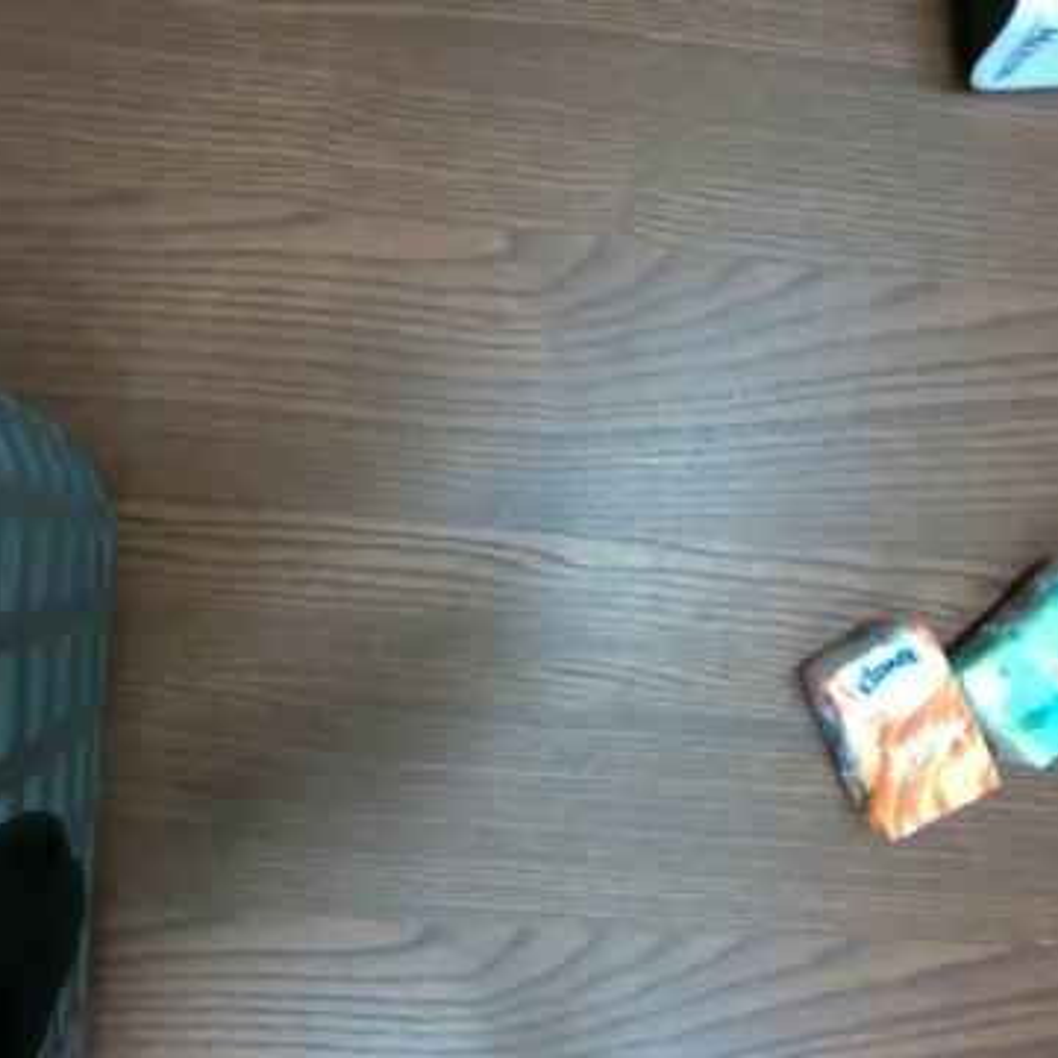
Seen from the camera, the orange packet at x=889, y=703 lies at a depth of 37.6 centimetres.
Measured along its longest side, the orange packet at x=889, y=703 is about 7.9 centimetres.
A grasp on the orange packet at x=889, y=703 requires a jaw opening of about 5.5 centimetres.
